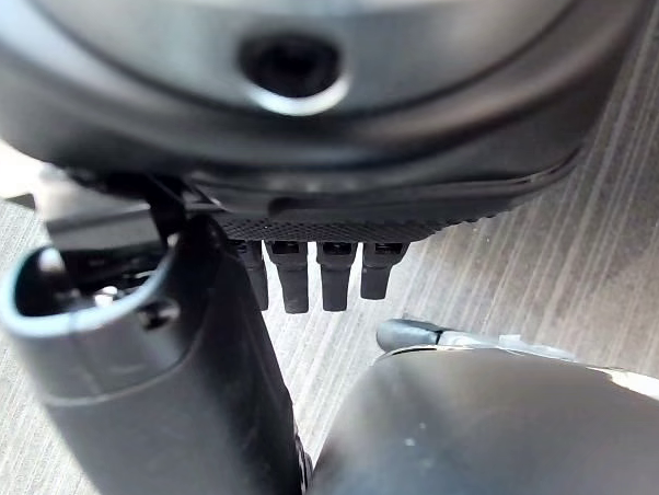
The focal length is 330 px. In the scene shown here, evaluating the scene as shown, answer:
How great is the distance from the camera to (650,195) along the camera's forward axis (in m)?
0.54

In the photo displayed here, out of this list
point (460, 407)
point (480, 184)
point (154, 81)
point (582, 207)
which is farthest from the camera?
point (582, 207)

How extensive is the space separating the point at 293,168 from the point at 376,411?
8.4 centimetres

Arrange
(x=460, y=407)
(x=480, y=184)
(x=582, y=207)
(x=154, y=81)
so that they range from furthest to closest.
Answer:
(x=582, y=207), (x=460, y=407), (x=480, y=184), (x=154, y=81)

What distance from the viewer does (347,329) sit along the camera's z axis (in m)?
0.61

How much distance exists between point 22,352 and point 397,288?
0.58 meters

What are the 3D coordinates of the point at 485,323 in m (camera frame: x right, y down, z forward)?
(0.269, 0.132, 0.563)

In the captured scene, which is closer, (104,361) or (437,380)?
(104,361)

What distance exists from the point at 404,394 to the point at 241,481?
0.213 feet

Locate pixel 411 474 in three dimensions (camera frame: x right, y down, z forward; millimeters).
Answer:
(19, 52, 73)

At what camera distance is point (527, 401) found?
101 millimetres

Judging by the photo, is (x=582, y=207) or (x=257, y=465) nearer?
(x=257, y=465)

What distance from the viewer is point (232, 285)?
2.44 inches

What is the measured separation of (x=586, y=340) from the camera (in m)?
0.53

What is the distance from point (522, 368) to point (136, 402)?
5.08 inches

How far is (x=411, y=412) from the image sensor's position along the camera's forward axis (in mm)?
98

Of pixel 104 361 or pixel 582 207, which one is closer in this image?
pixel 104 361

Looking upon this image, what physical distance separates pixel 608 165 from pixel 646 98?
0.13 meters

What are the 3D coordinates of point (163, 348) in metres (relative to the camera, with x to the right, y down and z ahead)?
(-0.024, 0.015, 0.048)

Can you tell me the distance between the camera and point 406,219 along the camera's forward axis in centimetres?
7.8

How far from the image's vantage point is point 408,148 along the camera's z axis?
0.182 feet

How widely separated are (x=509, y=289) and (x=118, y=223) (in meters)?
0.62

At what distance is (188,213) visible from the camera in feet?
0.20
